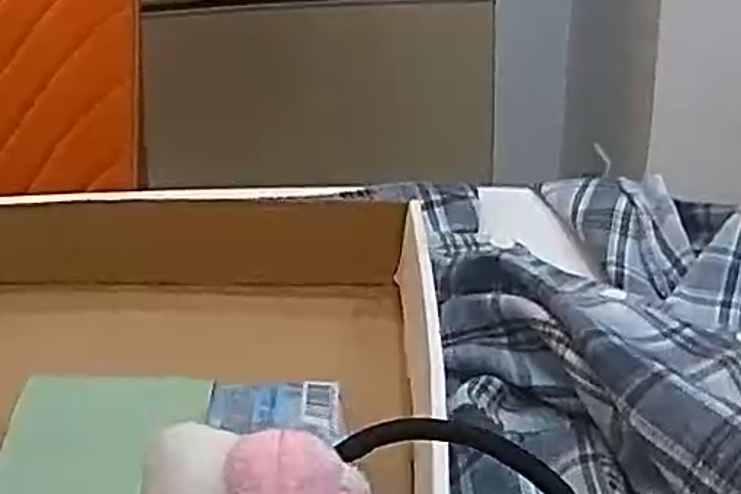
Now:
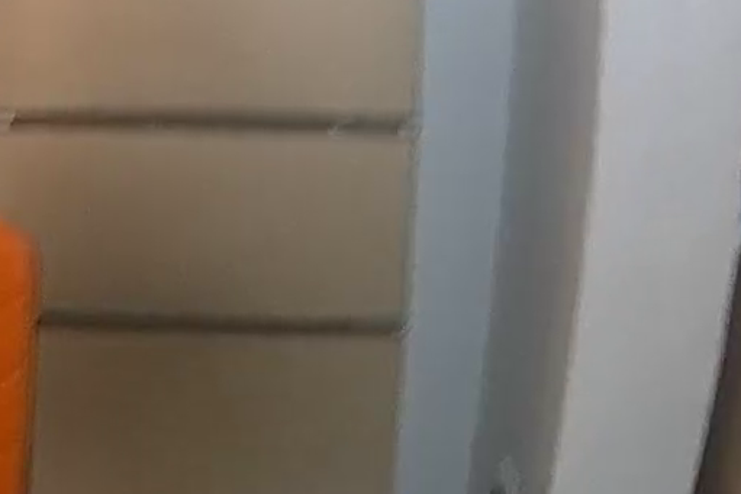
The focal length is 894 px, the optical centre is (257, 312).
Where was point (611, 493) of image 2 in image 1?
[707, 157]
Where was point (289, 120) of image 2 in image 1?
out of view
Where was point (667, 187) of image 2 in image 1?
out of view
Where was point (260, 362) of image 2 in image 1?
[353, 32]
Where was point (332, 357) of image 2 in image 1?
[425, 22]
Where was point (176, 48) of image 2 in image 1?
out of view
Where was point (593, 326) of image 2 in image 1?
out of view
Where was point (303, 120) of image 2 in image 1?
out of view
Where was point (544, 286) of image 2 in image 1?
out of view
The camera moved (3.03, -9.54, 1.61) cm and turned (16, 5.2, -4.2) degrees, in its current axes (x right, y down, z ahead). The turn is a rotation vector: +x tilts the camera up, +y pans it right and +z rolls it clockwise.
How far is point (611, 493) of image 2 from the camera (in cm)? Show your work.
In image 1: (707, 157)
Lens distortion: too large to triangulate
Depth ≈ 122.0 cm
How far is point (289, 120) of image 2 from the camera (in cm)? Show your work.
In image 1: out of view, so can't triangulate
Depth ≈ 102.2 cm
